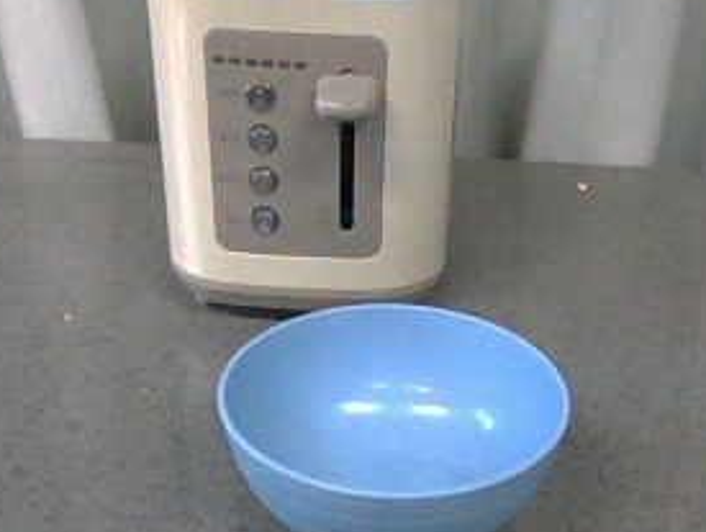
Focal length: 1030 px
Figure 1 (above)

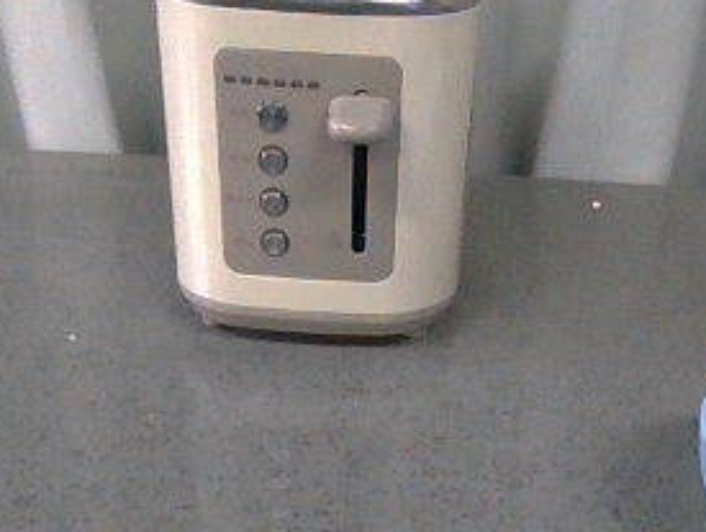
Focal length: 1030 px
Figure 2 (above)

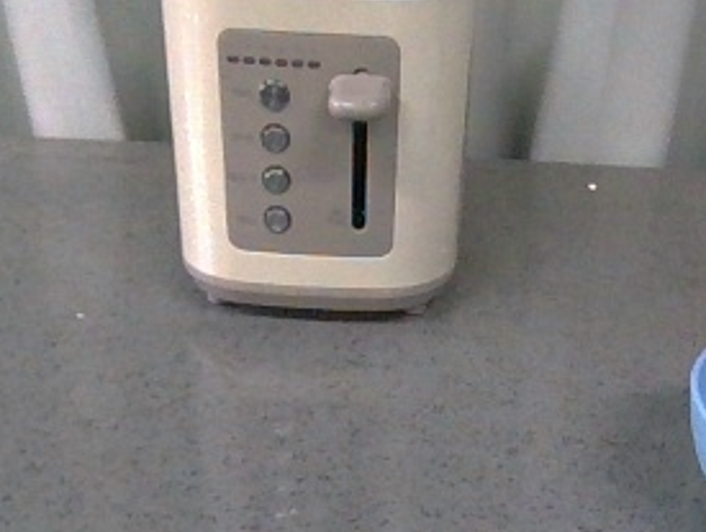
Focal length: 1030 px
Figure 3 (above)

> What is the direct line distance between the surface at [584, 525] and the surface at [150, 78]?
They're about 0.541 metres apart.
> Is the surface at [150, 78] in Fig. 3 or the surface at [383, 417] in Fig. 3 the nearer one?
I'd say the surface at [383, 417] in Fig. 3.
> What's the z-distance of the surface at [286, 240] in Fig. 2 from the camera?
0.503 metres, roughly.
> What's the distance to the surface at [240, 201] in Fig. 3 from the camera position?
0.519 metres from the camera.
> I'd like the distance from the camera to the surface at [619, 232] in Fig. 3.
Approximately 0.677 metres.
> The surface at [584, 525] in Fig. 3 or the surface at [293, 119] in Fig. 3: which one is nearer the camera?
Closer: the surface at [584, 525] in Fig. 3
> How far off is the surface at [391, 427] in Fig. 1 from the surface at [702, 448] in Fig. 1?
Estimated: 0.142 metres.
